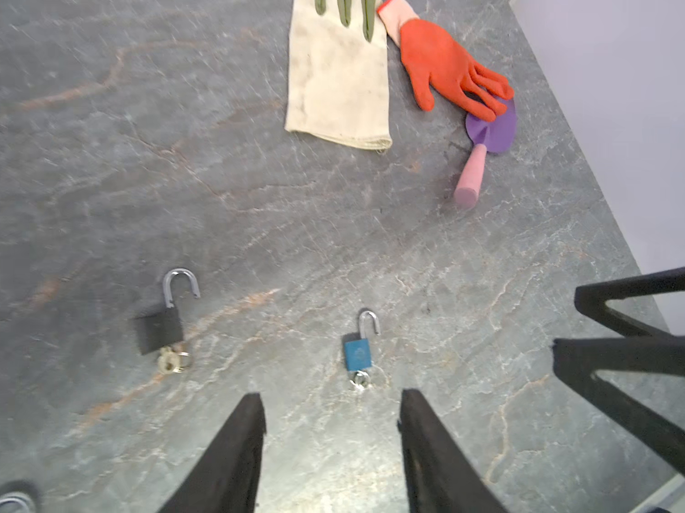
the cream glove alignment move from the tool axis	Right 0.019 m / up 0.077 m.
the purple trowel lateral side vs the fingertips	Right.
the blue padlock at (358, 357) depth estimate	0.286 m.
the blue padlock at (358, 357) lateral offset from jaws	Right 0.033 m.
Tool tip up/down in camera frame to the purple trowel	Up.
